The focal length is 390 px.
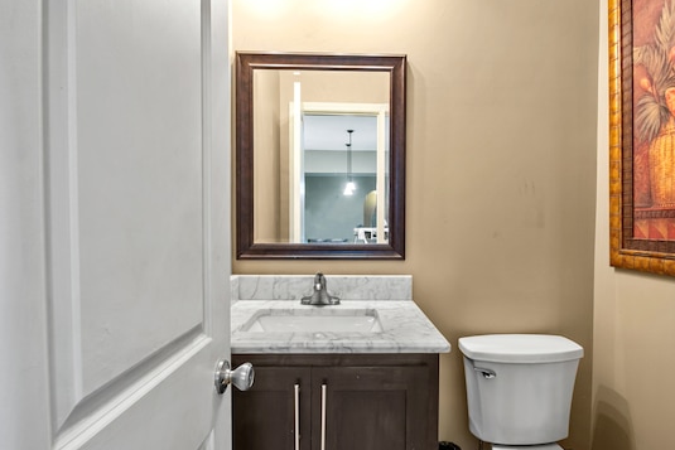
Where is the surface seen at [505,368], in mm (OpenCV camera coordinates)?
(616, 525, 1428)

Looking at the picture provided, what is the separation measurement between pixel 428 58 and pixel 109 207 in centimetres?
151

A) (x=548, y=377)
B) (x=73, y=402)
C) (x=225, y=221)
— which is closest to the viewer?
(x=73, y=402)

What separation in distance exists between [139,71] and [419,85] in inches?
53.2

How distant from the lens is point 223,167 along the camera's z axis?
795 millimetres

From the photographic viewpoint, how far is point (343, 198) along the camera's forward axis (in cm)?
166

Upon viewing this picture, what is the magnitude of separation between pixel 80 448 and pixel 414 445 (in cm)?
97

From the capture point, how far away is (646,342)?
1.39 meters

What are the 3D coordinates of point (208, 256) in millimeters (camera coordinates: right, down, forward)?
(-231, 56, 721)

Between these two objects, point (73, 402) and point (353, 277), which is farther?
point (353, 277)

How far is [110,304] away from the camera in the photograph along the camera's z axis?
44cm

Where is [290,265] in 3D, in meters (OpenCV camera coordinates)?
(-0.20, 0.17, 1.69)

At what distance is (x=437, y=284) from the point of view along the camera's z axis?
1.67 m

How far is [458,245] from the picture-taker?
5.47 ft

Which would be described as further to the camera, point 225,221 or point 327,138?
point 327,138

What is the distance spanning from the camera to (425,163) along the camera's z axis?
65.0 inches

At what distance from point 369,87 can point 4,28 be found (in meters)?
1.45

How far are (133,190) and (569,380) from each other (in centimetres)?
160

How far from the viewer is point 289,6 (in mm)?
1630

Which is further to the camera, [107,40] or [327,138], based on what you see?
[327,138]

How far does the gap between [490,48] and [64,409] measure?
5.89 feet

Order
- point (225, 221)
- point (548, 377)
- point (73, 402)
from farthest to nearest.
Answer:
point (548, 377), point (225, 221), point (73, 402)

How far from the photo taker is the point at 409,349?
44.2 inches
